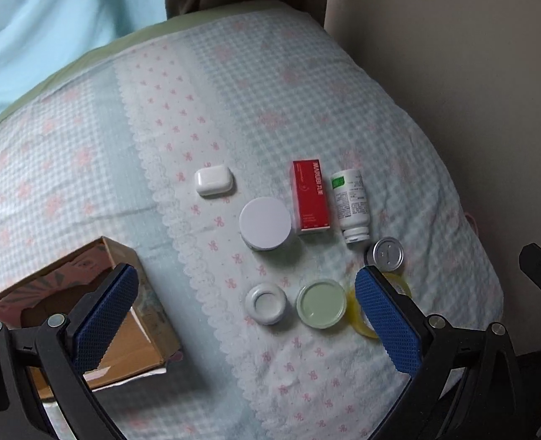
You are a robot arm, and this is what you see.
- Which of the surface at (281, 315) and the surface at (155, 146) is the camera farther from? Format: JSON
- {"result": "surface at (155, 146)"}
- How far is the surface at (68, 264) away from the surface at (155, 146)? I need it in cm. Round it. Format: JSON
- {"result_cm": 24}
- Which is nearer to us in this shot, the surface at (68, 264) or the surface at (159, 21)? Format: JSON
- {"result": "surface at (68, 264)"}
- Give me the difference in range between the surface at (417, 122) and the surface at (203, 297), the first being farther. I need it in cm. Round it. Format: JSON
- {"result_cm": 24}
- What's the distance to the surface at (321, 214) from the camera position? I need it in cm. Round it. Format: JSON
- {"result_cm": 35}
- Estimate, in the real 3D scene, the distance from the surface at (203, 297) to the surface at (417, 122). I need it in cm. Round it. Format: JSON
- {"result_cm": 67}
